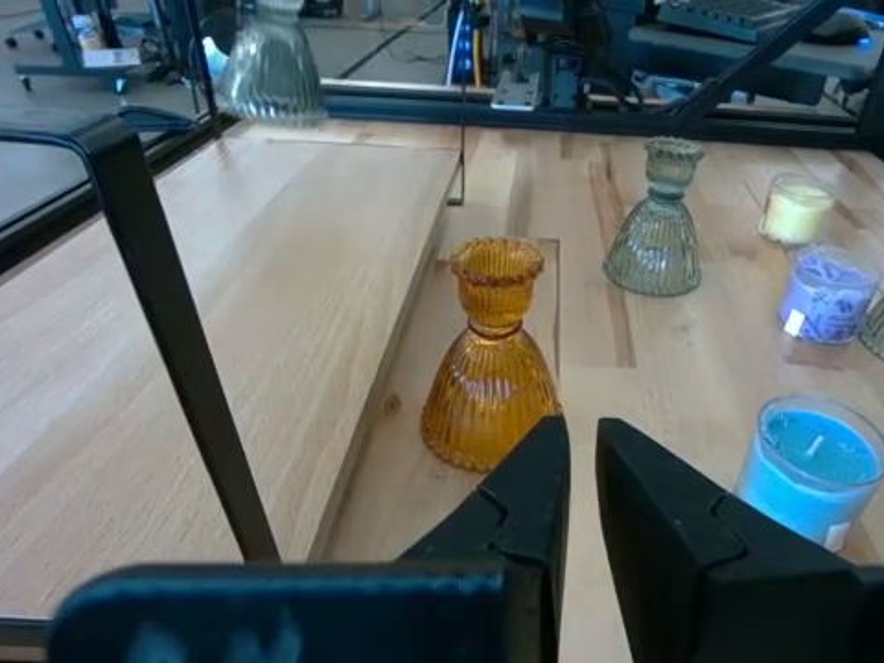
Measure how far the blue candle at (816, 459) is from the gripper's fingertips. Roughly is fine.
16cm.
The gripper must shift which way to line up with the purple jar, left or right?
Right.
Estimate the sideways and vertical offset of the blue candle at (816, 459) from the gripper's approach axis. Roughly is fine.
10cm to the right, 7cm down.
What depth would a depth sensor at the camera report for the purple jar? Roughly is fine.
36cm.
